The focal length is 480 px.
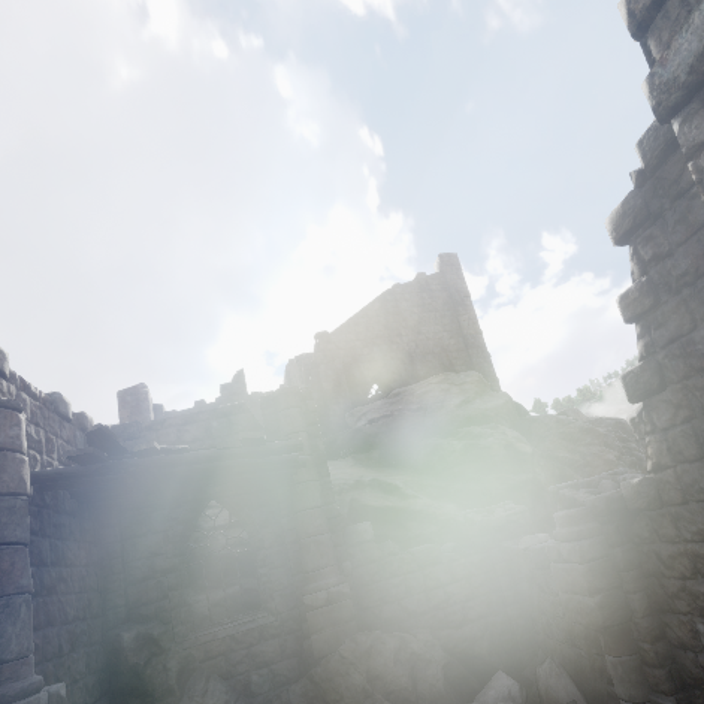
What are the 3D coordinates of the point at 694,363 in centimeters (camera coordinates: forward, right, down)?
(529, 404, 15)

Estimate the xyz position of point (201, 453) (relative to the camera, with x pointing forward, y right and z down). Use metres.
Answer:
(7.85, -2.39, 1.68)

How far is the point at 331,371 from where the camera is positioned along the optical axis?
26.8 m

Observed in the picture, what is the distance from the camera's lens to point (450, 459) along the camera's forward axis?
17281 millimetres

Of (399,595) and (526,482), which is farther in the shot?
(526,482)

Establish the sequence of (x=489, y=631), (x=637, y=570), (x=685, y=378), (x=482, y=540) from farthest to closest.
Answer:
(x=482, y=540) → (x=489, y=631) → (x=637, y=570) → (x=685, y=378)

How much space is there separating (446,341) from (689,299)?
80.1ft

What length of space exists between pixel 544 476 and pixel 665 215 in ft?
43.5

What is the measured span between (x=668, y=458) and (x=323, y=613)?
24.5 ft

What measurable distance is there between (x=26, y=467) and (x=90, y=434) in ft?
2.81

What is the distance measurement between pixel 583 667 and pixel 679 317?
694 cm

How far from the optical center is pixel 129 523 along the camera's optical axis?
35.5 ft

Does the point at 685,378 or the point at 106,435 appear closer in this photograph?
the point at 685,378

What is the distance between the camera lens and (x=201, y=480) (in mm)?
9117

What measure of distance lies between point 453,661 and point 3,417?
379 inches

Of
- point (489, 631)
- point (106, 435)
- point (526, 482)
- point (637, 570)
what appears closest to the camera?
point (637, 570)

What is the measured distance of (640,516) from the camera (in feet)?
20.7

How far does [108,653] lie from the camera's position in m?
9.36

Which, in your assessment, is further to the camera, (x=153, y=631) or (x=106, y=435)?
(x=153, y=631)

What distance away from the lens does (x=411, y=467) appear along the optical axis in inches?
724

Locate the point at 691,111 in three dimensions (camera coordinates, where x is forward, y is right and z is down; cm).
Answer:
(396, 285, -199)

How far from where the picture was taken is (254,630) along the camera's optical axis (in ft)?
33.3

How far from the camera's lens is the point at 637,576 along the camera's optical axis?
6339mm
